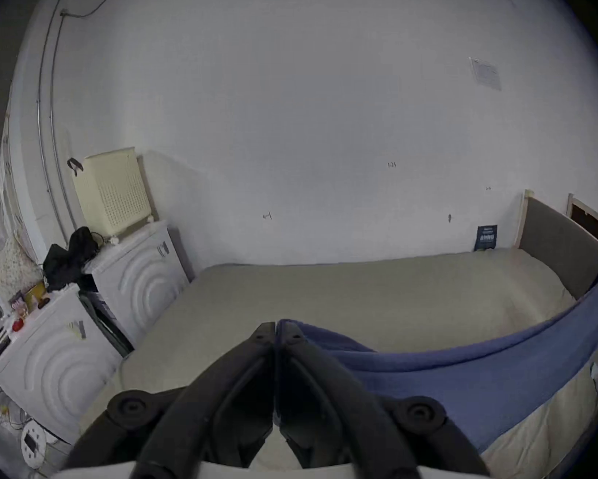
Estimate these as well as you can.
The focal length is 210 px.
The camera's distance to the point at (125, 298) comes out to 0.70 m.
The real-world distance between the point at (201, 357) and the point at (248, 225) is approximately 0.71 m.
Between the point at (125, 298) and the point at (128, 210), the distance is 0.51 m.
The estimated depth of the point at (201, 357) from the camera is 0.59 m.
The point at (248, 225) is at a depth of 1.10 m.
